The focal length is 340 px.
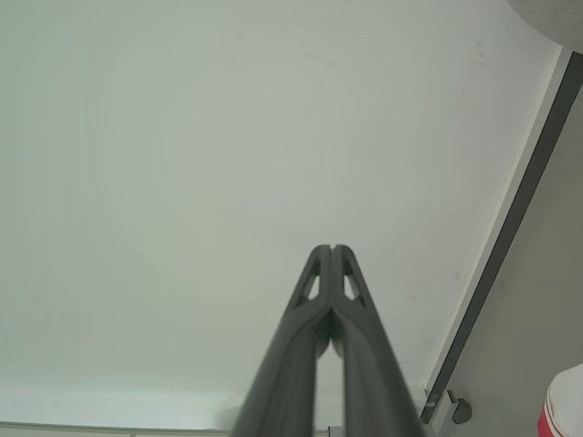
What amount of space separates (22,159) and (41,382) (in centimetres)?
73.9

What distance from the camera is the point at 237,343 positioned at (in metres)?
0.932

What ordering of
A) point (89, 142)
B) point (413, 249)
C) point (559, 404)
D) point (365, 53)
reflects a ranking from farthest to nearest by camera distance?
point (413, 249) → point (89, 142) → point (365, 53) → point (559, 404)

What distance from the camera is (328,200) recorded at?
0.701 m

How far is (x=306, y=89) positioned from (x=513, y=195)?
1.549 ft

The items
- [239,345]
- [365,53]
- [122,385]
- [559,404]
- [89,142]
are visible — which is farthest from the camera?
[122,385]

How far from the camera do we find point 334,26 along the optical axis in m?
0.543

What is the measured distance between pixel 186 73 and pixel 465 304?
31.61 inches

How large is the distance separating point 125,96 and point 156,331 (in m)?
0.587

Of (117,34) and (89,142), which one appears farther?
(89,142)

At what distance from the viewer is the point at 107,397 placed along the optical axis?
3.522ft

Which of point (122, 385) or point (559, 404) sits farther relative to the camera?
point (122, 385)

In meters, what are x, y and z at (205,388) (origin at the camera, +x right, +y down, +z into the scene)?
(-0.260, 0.514, 1.040)

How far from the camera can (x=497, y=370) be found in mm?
741

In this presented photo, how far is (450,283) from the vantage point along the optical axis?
798 mm

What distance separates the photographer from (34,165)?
0.692 meters

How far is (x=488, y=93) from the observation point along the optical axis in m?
0.573

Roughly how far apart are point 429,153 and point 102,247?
717mm

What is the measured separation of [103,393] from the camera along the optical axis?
1067 mm

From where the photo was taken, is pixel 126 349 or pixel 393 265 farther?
pixel 126 349

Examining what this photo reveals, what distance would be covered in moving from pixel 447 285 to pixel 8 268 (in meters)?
1.029

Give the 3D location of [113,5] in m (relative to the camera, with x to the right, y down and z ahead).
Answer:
(-0.268, -0.322, 0.550)

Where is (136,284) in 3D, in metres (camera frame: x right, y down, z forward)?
(-0.361, 0.156, 0.835)
